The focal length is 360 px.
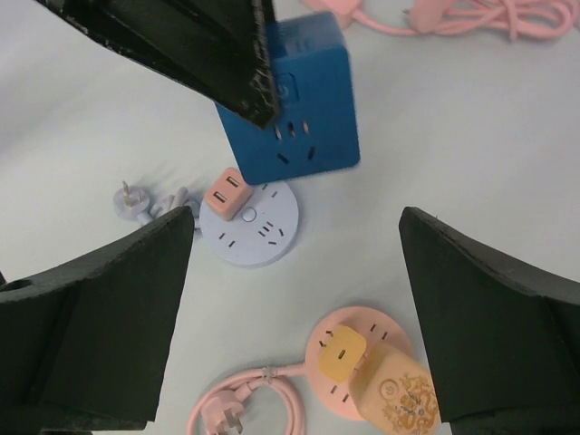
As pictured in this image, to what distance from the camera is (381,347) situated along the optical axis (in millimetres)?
316

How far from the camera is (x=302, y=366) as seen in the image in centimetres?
36.4

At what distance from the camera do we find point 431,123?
18.60 inches

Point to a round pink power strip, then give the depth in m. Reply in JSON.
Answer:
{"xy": [374, 323], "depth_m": 0.358}

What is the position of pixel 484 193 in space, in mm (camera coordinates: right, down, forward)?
(232, -23, 437)

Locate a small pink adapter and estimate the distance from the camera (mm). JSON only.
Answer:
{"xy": [227, 193], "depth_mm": 381}

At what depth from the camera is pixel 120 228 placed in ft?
1.38

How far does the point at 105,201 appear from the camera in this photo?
435mm

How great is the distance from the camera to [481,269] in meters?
0.09

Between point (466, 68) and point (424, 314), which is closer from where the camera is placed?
point (424, 314)

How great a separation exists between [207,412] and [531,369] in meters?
0.34

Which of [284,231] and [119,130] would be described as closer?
[284,231]

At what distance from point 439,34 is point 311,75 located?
1.464ft

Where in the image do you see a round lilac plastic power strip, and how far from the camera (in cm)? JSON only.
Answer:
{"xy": [249, 226], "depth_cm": 40.8}

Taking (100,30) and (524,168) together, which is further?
(524,168)

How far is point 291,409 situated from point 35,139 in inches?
18.48

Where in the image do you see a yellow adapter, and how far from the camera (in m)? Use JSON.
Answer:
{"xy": [338, 355], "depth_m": 0.305}

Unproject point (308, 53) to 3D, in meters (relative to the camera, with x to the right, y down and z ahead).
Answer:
(0.005, -0.075, 0.166)

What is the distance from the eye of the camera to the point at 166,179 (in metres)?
0.45

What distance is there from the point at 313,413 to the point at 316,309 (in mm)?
104

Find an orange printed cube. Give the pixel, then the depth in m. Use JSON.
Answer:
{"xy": [393, 394], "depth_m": 0.277}

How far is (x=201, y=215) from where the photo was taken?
0.41 m
